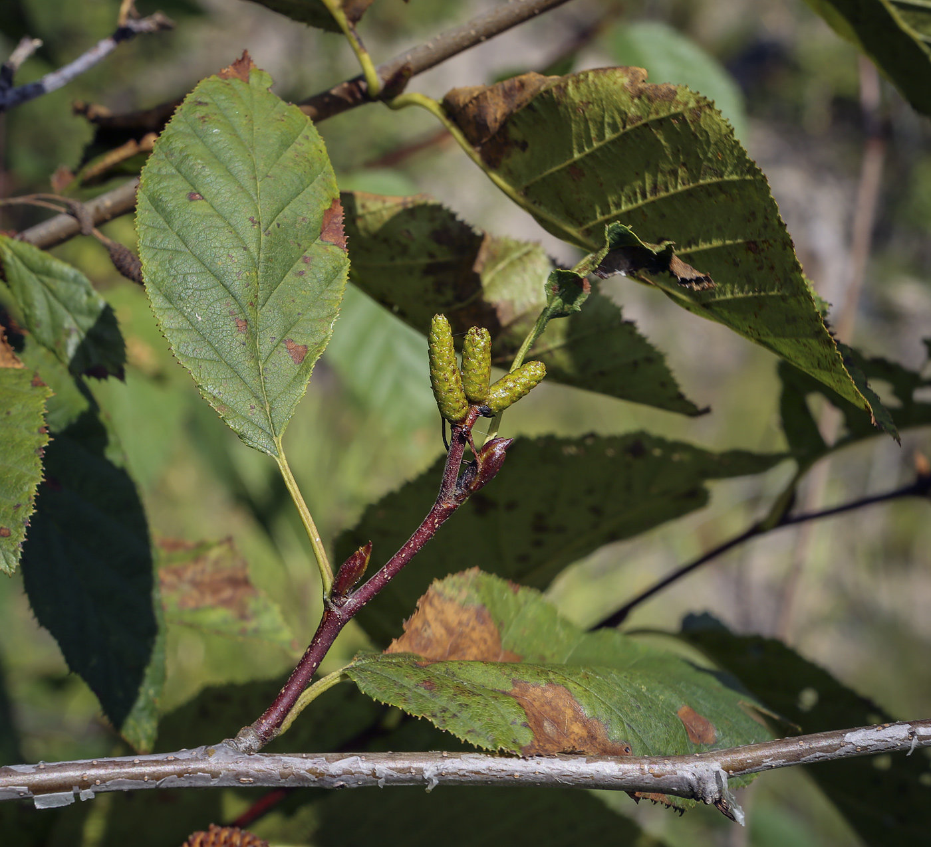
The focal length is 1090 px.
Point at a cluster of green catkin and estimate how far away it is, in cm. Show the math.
Location: (473, 374)
Endpoints: (430, 353), (523, 396)
Apparent span = √((523 − 430)² + (396 − 353)²) = 102 px
Real span ≈ 1.4 cm
Distance from the camera = focal length × real span / apparent span = 1090 × 1.4 / 102 = 15.0 cm
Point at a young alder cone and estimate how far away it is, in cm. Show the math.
Location: (446, 372)
Endpoints: (435, 314), (454, 422)
Apparent span = √((454 − 435)² + (422 − 314)²) = 110 px
Real span ≈ 1.5 cm
Distance from the camera = focal length × real span / apparent span = 1090 × 1.5 / 110 = 14.9 cm
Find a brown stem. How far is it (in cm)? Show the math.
Location: (360, 598)
Endpoints: (242, 751), (477, 414)
Apparent span = √((477 − 242)² + (751 − 414)²) = 411 px
Real span ≈ 5.5 cm
Distance from the camera = focal length × real span / apparent span = 1090 × 5.5 / 411 = 14.6 cm
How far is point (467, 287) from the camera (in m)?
0.20
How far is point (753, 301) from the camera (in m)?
0.16
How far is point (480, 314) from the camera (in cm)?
20.6
